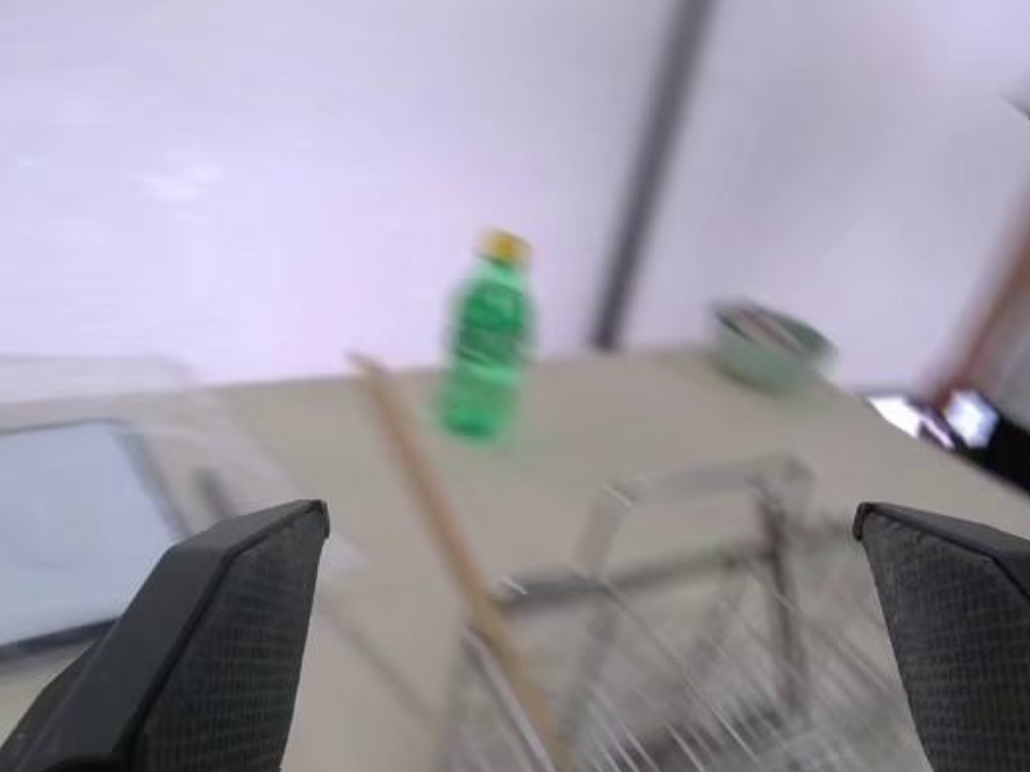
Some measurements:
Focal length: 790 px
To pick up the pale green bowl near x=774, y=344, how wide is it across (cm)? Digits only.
12.9
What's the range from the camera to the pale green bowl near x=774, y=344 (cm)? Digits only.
83.2
